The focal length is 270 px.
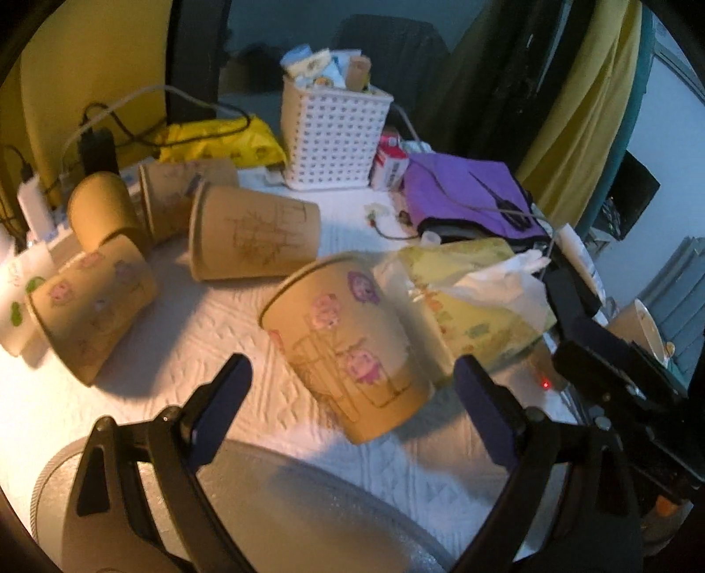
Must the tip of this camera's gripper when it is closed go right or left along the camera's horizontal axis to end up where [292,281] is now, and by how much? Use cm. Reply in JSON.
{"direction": "left", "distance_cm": 2.6}

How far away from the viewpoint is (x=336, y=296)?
12.1 centimetres

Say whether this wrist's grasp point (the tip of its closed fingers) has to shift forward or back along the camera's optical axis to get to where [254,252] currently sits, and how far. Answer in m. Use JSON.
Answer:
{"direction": "forward", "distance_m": 0.029}

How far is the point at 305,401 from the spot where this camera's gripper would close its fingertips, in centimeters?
4.8

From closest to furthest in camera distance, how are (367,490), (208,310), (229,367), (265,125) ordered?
(229,367) → (367,490) → (208,310) → (265,125)

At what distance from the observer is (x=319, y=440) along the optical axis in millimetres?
136

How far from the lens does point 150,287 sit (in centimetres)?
14.0

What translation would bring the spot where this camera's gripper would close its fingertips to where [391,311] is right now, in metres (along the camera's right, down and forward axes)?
(0.021, -0.022, 0.005)

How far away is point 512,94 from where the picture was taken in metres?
0.56

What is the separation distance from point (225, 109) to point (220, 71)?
6.8 cm

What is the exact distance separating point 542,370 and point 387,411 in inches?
6.88

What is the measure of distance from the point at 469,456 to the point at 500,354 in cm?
7.3

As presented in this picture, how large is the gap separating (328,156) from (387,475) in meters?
0.28

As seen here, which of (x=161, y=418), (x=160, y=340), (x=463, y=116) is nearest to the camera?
(x=161, y=418)

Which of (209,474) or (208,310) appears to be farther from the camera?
(208,310)

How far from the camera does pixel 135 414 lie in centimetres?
11.1

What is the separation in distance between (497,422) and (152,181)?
242 millimetres

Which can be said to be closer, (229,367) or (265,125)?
(229,367)

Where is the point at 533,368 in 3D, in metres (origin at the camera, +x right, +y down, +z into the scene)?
(0.165, 0.075, 0.195)

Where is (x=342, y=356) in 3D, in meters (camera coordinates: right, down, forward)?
(-0.003, 0.031, 0.114)

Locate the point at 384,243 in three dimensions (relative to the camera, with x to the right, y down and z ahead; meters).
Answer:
(0.033, -0.040, 0.254)

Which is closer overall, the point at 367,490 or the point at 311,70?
the point at 367,490

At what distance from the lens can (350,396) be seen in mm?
112

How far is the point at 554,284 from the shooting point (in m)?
0.23

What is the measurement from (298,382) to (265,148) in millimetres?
222

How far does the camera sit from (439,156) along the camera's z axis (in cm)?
32.4

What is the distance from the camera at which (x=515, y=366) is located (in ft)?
0.63
